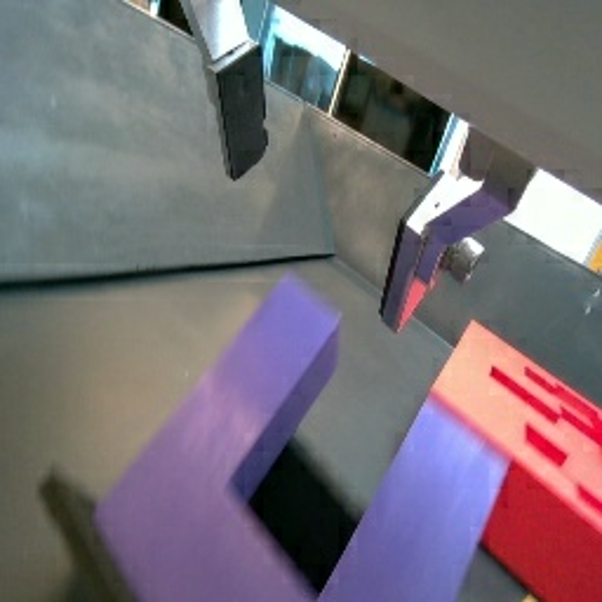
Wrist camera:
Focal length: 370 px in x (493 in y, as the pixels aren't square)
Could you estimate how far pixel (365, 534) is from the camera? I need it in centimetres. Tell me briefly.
The camera sees pixel (365, 534) at a depth of 11.4 cm.
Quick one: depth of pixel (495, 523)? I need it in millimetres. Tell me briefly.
The camera is separated from pixel (495, 523) by 234 mm.
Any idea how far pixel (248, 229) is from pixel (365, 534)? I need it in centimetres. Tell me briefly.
From pixel (248, 229) to pixel (365, 534) it is 34.8 cm.
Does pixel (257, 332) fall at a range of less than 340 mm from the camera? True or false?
true
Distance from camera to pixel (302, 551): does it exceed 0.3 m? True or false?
false
